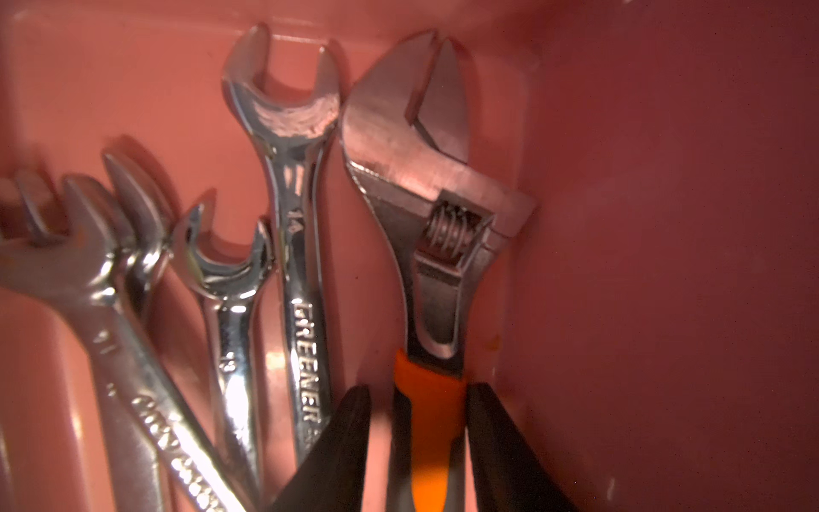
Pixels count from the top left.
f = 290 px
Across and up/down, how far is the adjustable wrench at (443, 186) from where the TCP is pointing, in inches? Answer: right 0.4 in / up 2.6 in
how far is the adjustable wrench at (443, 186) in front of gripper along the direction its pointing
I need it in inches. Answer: approximately 0.7 in
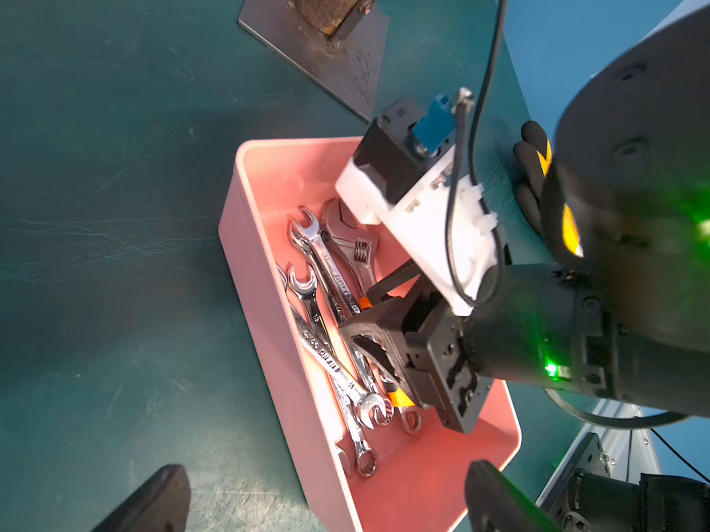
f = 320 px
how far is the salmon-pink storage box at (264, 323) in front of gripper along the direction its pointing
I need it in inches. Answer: approximately 3.7 in
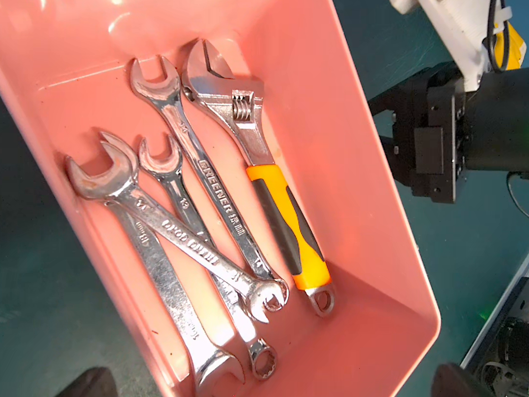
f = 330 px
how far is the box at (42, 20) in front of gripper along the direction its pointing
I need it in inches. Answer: approximately 3.0 in
